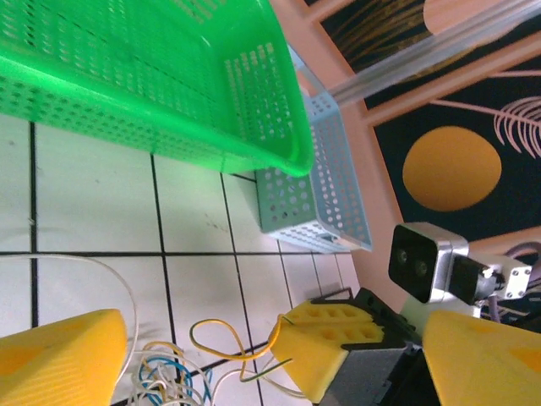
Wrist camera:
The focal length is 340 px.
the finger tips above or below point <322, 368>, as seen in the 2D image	above
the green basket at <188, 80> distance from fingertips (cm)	35.9
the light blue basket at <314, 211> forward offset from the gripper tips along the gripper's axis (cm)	27.2
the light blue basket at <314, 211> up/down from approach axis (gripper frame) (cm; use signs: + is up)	-10.5
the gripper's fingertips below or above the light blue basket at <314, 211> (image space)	below
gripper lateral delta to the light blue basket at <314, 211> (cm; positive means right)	5.0
